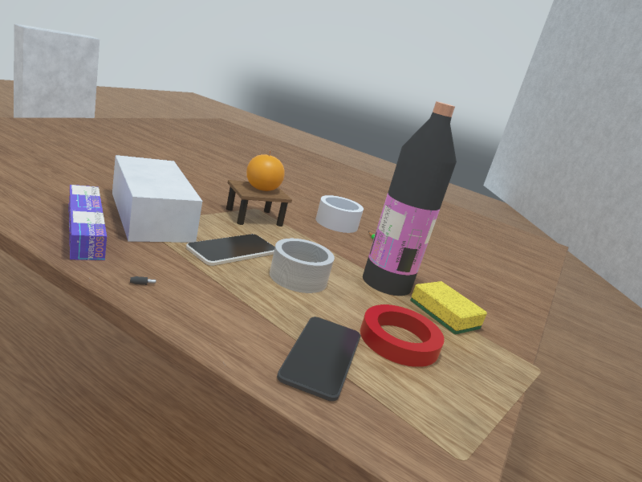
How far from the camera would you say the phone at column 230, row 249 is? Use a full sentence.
Seen from the camera, the phone at column 230, row 249 lies at a depth of 80.0 cm.

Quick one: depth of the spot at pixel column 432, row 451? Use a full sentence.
Along the camera's viewing axis, the spot at pixel column 432, row 451 is 49.6 cm out.

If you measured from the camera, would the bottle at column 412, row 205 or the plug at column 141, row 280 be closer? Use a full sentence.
Comparing how far the bottle at column 412, row 205 and the plug at column 141, row 280 are from the camera, the nearer is the plug.

